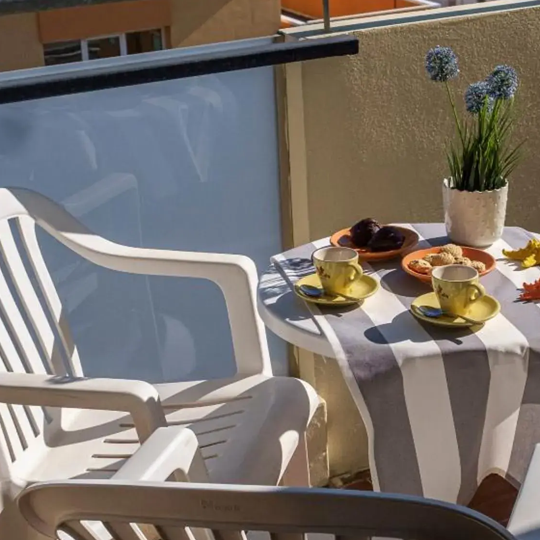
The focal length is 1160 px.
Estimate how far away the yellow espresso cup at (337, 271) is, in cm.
205.3
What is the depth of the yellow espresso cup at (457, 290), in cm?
193.9
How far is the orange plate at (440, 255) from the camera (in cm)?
215.6
